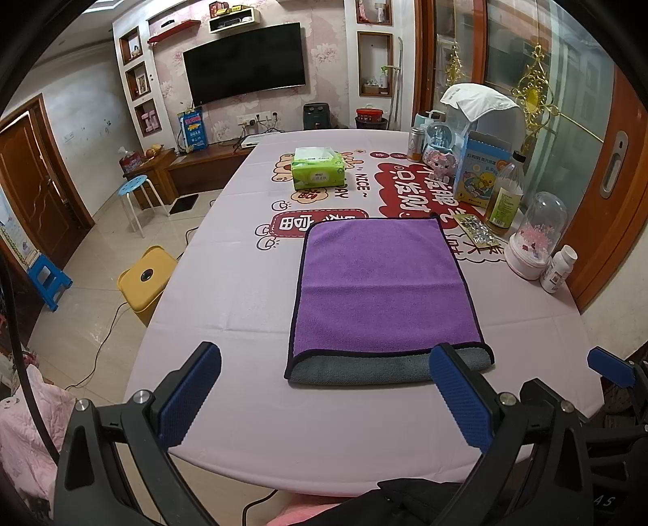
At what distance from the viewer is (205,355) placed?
3.70 inches

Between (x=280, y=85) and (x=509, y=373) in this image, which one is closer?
(x=509, y=373)

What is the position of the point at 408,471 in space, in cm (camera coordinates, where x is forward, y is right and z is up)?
(22.0, 10.5, -24.1)

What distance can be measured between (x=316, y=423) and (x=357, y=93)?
7.516 feet

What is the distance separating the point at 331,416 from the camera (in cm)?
27.8

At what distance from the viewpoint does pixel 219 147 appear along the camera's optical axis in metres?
2.06

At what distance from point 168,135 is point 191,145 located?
1.066 ft

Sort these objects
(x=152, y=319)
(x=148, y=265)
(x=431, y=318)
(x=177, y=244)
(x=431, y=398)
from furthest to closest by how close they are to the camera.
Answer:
(x=177, y=244) → (x=148, y=265) → (x=152, y=319) → (x=431, y=318) → (x=431, y=398)

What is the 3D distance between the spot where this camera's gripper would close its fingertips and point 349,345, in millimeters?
218

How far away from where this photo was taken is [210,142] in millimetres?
2162

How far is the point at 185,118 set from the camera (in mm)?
1850

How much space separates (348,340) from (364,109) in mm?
1991

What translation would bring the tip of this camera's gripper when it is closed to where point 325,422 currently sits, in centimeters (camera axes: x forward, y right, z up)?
(14.4, 0.3, -15.1)

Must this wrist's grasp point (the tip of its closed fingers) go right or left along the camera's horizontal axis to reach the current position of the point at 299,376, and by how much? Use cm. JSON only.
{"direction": "left", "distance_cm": 2.9}

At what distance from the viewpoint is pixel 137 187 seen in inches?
61.00

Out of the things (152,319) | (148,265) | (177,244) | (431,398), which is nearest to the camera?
(431,398)

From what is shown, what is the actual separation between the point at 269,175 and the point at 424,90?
1.38m

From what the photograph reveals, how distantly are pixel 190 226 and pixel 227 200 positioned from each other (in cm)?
148.5

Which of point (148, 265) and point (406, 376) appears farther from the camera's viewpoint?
point (148, 265)

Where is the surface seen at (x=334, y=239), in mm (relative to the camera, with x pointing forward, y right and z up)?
(482, 23, 67)

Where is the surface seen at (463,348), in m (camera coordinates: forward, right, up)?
(0.304, 0.202, -0.106)

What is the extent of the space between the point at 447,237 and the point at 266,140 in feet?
2.77

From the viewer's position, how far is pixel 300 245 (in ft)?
1.59

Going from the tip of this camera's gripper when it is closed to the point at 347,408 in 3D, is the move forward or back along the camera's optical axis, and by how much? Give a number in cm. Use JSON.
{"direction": "forward", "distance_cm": 15.3}

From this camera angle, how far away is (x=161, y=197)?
2.07 metres

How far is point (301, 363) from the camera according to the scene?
308 millimetres

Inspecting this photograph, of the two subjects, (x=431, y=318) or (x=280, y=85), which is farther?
(x=280, y=85)
